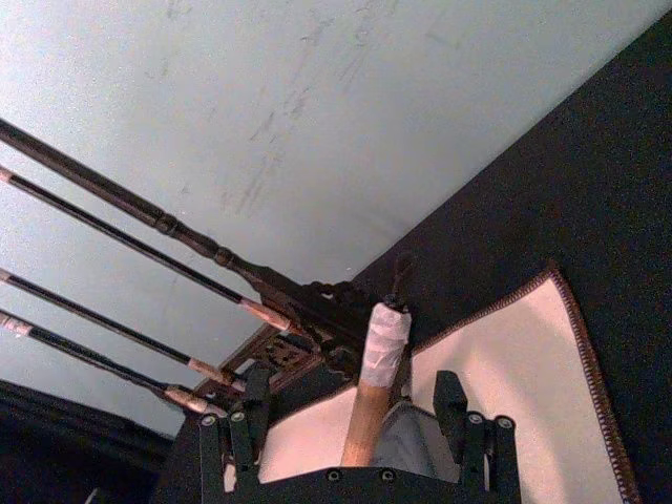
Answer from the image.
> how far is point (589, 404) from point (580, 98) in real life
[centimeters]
about 22.5 cm
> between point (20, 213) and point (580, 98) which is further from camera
point (20, 213)
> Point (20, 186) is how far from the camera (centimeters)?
about 24.0 cm
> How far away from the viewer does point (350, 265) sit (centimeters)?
about 49.9 cm
